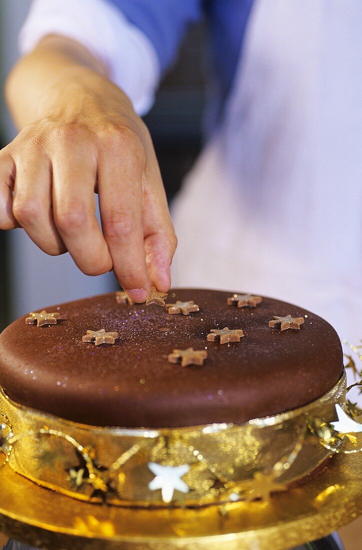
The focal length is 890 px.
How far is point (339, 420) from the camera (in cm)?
54.7
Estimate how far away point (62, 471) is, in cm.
51.7
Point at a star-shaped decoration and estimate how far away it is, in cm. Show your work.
Location: (261, 487)
Endpoints: (242, 489), (285, 485)
Span in the image = sqrt((285 - 242)^2 + (489 - 485)^2) = 43 px
Physical span: about 2.4 cm
Depth = focal length * physical span / span in the image = 890 * 2.4 / 43 = 49.7 cm
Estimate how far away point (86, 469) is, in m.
0.508
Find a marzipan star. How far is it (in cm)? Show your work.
Location: (188, 356)
Endpoints: (168, 357), (207, 356)
Span in the image = sqrt((207 - 168)^2 + (357 - 356)^2) = 39 px
Physical span: about 2.3 cm
Depth = focal length * physical span / span in the image = 890 * 2.3 / 39 = 52.5 cm
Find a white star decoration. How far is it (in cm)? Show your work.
Location: (168, 479)
Endpoints: (149, 469), (188, 485)
Span in the image = sqrt((188 - 149)^2 + (485 - 469)^2) = 42 px
Physical span: about 2.3 cm
Depth = focal length * physical span / span in the image = 890 * 2.3 / 42 = 48.7 cm
